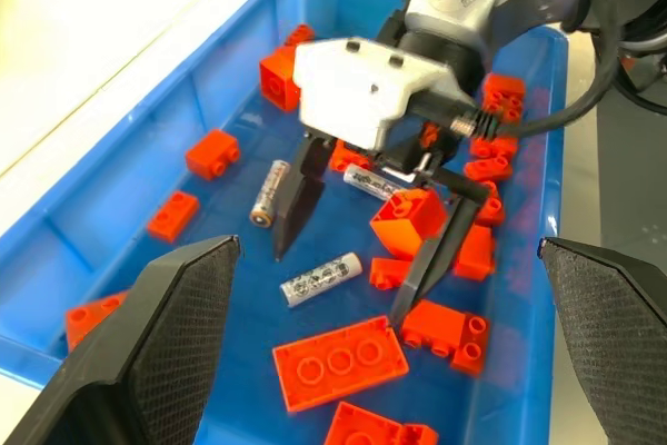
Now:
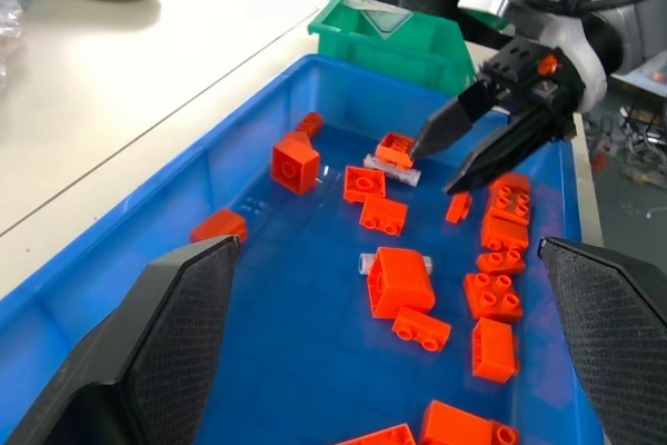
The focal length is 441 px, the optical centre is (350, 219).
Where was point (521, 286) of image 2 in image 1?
[506, 191]
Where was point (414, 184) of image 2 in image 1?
hidden
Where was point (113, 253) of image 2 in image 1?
[111, 176]
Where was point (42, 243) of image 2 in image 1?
[50, 170]
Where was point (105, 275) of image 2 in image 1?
[106, 196]
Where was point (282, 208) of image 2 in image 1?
[274, 125]
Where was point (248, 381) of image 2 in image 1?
[246, 285]
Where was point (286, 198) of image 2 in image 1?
[277, 115]
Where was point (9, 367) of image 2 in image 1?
[33, 278]
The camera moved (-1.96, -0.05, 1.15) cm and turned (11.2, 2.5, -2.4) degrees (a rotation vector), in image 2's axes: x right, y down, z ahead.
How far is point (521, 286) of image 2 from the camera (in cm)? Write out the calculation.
Same point in image 1: (506, 191)
Lens distortion: small
Without the rotation = (506, 191) rotated by (-11.2, -2.5, 2.4) degrees = (485, 284)
Shift in x = 485 - 521 = -36 px
Pixels from centre = 485 - 350 = 135 px
Depth = (focal length * move right - pixels from centre * move ahead) / shift = (441 * (-1.96) - 135 * 1.15) / (-36) = (-864.36 - 155.25) / (-36) = -1019.61 / (-36) = 28.3 cm
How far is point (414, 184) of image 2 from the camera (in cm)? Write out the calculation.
Same point in image 1: hidden, so can't triangulate
Depth ≈ 34.3 cm
